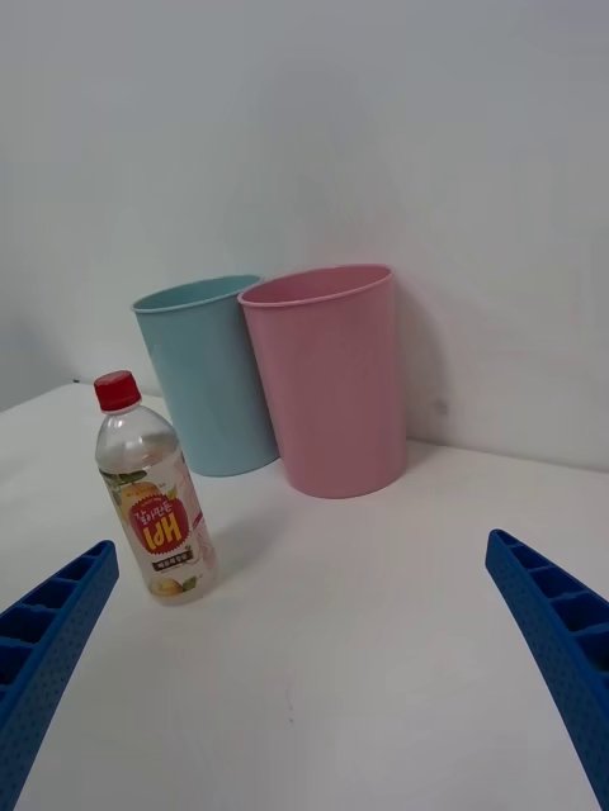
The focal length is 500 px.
1. is the pink bin at 329,368 thinner than 300 millimetres across
Yes
2. gripper aperture needed for the white-orange label at 161,516?
About 65 millimetres
3. What is the longest dimension of the pink bin at 329,368?
About 264 millimetres
